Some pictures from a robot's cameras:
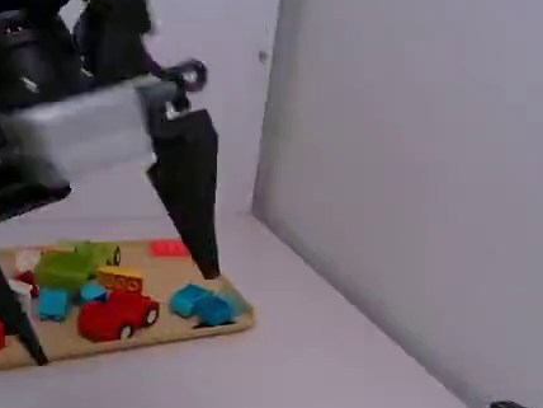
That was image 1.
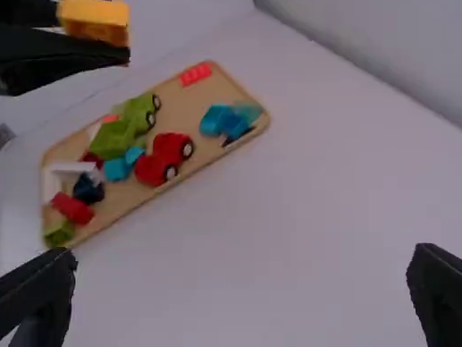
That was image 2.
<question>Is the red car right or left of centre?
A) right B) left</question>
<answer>B</answer>
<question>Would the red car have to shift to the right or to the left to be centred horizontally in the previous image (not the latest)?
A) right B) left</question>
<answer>A</answer>
